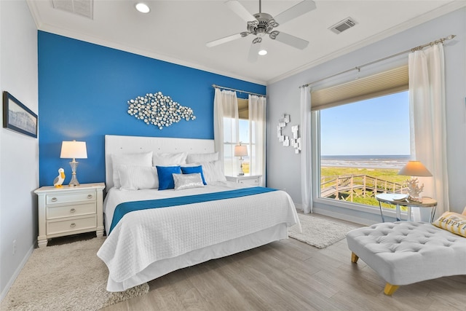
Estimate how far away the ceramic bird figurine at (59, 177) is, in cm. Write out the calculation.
Opposite edges: (62, 168), (55, 187)
True size: about 27.2 cm
Size in the image = sqrt((62 - 55)^2 + (187 - 168)^2) = 20 px
Focal length: about 210 px
Depth = focal length * true size / size in the image = 210 * 27.2 / 20 = 285.6 cm
